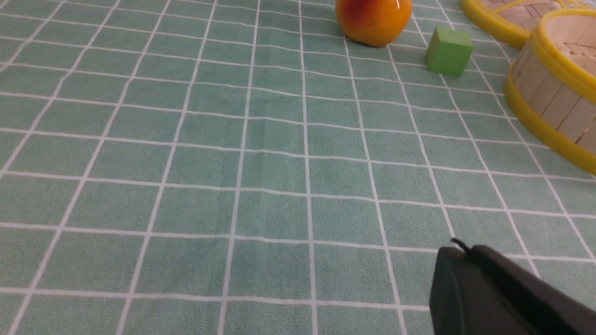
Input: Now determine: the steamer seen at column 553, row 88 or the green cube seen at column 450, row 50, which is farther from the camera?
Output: green cube
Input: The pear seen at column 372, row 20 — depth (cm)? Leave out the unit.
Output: 42.9
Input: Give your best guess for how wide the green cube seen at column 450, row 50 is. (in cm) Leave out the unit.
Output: 4.4
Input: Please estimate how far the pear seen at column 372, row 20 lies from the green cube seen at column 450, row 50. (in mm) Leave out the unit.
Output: 87
